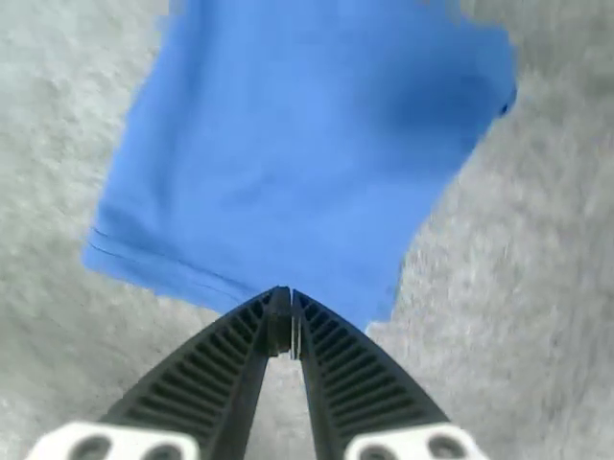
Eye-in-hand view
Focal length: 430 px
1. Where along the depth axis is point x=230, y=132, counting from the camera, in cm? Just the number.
20.7
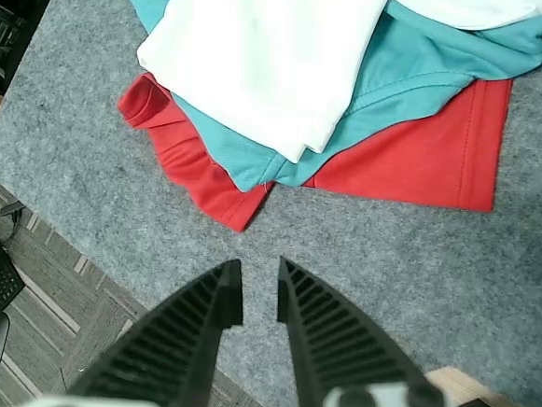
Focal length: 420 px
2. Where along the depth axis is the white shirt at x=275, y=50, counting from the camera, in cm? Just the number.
25.8
